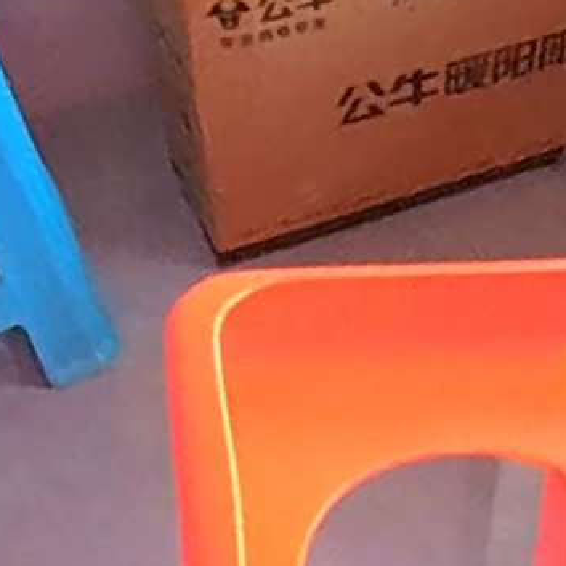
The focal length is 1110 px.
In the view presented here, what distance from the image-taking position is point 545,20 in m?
1.049

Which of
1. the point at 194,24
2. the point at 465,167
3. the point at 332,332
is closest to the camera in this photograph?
the point at 332,332

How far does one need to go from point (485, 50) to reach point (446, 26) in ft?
0.198

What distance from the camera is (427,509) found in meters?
0.883

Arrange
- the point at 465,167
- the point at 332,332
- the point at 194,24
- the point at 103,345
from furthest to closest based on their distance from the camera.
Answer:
the point at 465,167 > the point at 103,345 > the point at 194,24 > the point at 332,332

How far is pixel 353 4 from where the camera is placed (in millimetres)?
951

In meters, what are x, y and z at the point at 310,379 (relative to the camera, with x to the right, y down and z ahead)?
(0.012, 0.041, 0.487)

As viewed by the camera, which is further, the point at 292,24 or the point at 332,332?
the point at 292,24

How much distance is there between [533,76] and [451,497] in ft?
1.474

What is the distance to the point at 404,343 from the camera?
492 millimetres

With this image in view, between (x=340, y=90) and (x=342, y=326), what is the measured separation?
558 millimetres

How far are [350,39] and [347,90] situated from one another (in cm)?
5.5

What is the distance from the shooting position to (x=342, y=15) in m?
0.955

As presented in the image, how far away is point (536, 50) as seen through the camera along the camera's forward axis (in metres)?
1.070

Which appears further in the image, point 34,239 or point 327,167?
point 327,167

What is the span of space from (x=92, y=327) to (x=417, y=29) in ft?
1.317

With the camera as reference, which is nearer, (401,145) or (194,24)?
(194,24)

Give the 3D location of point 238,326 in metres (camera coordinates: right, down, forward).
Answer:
(-0.018, 0.018, 0.469)

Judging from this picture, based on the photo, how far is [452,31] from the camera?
39.85 inches

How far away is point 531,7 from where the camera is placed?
1.032 metres

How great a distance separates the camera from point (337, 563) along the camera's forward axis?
0.895 m

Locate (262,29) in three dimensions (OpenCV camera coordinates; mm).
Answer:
(-18, -216, 945)

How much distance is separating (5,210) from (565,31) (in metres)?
0.555
